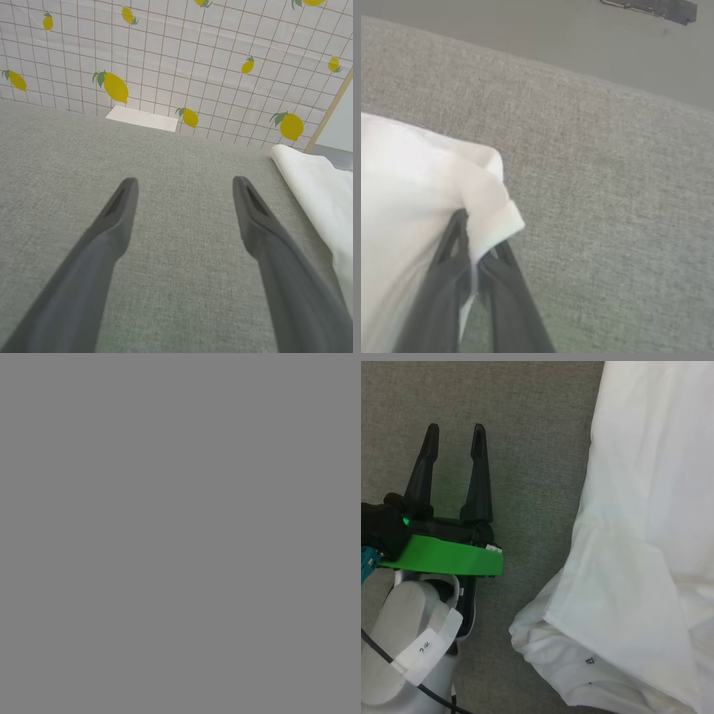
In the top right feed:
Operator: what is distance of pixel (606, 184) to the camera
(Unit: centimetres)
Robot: 12.3 centimeters.
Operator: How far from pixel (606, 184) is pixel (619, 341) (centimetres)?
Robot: 5.4 centimeters.
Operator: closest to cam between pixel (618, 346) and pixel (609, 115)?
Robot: Pixel (618, 346).
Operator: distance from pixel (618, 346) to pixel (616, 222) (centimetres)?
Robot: 4.1 centimeters.
